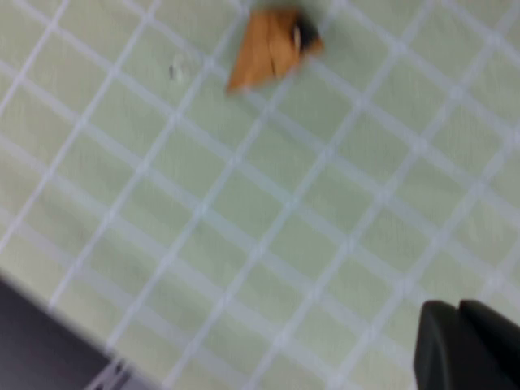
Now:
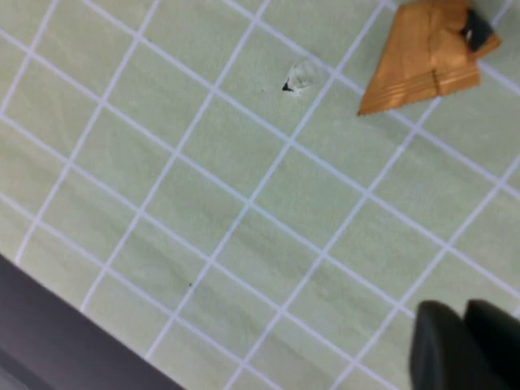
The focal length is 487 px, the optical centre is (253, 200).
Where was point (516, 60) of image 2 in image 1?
[336, 58]
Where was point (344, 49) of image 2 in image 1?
[216, 44]
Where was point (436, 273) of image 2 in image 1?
[286, 218]
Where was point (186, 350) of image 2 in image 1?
[87, 290]
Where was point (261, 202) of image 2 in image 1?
[153, 162]
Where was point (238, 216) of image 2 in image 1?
[133, 174]
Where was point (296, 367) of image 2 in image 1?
[179, 300]
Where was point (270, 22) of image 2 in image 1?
[159, 20]
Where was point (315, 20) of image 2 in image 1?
[194, 21]
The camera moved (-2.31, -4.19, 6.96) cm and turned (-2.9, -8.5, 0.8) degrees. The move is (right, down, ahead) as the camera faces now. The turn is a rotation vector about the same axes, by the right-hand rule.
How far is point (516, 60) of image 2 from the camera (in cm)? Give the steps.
Match in image 1: (336, 58)
Lens distortion: small
Corrected for the turn = (336, 58) rotated by (2.9, 8.5, -0.8) degrees = (413, 23)
Parallax in x = 413 − 516 = -103 px
Pixels from centre = 413 − 253 = 160 px
Depth = (focal length × move right − pixels from centre × move ahead) ÷ parallax = (487 × (-2.31) − 160 × 6.96) ÷ (-103) = (-1124.97 − 1113.6) ÷ (-103) = -2238.57 ÷ (-103) = 21.7 cm
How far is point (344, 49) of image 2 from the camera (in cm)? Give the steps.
Match in image 1: (216, 44)
Lens distortion: small
Corrected for the turn = (216, 44) rotated by (2.9, 8.5, -0.8) degrees = (286, 16)
Parallax in x = 286 − 344 = -58 px
Pixels from centre = 286 − 253 = 33 px
Depth = (focal length × move right − pixels from centre × move ahead) ÷ parallax = (487 × (-2.31) − 33 × 6.96) ÷ (-58) = (-1124.97 − 229.68) ÷ (-58) = -1354.65 ÷ (-58) = 23.4 cm
